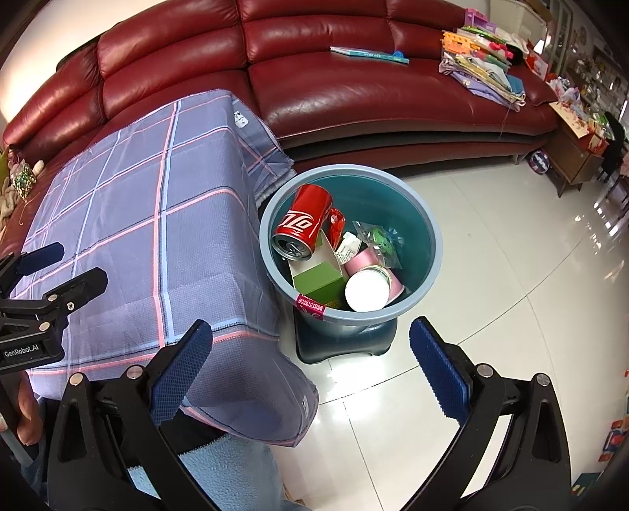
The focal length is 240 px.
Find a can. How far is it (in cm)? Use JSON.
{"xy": [293, 240], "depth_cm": 28.1}
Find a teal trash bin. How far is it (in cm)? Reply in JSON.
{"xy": [365, 194], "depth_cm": 37.3}
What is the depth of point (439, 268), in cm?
26.0
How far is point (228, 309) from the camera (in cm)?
19.0
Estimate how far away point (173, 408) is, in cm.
6.3
